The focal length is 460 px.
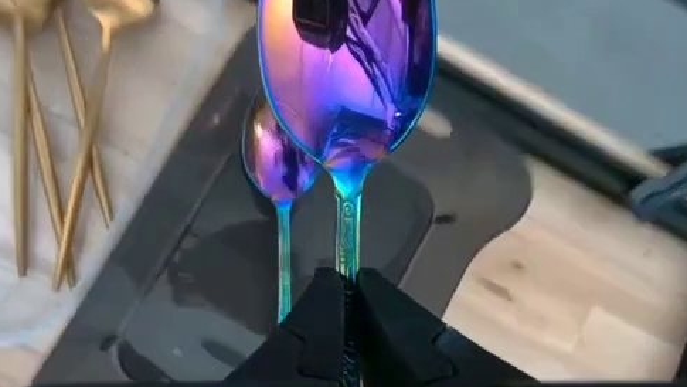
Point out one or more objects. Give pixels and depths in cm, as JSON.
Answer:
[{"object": "iridescent purple-blue metal spoon", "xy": [344, 47], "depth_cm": 10.5}]

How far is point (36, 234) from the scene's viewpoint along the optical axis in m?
0.232

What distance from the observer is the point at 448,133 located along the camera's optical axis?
283 millimetres

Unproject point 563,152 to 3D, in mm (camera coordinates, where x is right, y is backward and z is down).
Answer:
(132, -289, -25)

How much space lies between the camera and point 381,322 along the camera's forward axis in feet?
0.261

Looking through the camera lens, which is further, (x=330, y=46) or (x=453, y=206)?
(x=453, y=206)

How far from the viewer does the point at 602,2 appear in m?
1.200

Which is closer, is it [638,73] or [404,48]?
[404,48]

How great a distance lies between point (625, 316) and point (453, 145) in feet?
0.500

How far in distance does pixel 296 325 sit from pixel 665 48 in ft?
4.805

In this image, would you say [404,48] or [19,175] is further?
[19,175]

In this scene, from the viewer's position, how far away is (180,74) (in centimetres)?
25.5

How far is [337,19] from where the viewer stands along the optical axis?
10.4 cm

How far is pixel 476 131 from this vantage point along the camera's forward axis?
0.941ft

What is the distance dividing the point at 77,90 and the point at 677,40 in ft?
4.775

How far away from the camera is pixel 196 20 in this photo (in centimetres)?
26.0

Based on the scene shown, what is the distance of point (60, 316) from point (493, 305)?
24.3 cm

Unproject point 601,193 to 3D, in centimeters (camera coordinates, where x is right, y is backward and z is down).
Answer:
(16.1, -30.0, 0.0)
